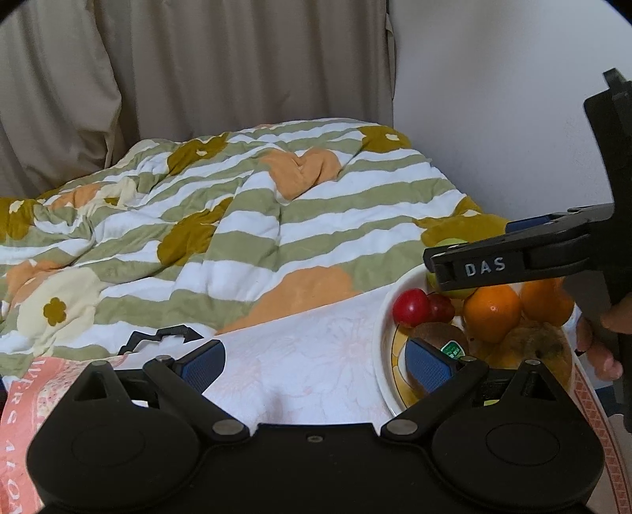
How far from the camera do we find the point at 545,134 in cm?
50.6

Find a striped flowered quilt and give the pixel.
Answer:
(221,221)

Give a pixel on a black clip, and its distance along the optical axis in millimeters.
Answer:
(157, 336), 423 millimeters

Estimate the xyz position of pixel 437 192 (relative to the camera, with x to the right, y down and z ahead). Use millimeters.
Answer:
(308, -213, 695)

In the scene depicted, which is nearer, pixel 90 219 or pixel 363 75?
pixel 90 219

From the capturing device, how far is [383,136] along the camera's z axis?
3.013 feet

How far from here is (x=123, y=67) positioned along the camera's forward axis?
718mm

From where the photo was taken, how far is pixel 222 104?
104.6 centimetres

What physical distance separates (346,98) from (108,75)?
1.021m

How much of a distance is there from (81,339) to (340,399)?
21.90 inches

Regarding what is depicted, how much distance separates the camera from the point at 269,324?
31.3 cm

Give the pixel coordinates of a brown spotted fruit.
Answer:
(533, 348)

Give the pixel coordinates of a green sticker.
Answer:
(452, 349)

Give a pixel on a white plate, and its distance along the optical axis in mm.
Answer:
(381, 351), 216 mm

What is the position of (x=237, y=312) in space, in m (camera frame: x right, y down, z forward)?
(-0.136, 0.063, 0.495)

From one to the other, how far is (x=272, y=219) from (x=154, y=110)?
2.751 feet

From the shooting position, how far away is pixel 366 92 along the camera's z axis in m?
1.146

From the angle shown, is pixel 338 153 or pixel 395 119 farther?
pixel 395 119

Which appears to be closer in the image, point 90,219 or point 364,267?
point 364,267

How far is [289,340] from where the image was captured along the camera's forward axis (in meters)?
0.266

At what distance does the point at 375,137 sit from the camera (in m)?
0.904

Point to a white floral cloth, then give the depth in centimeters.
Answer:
(308,356), 25.1 centimeters

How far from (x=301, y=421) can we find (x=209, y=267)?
1.200 ft
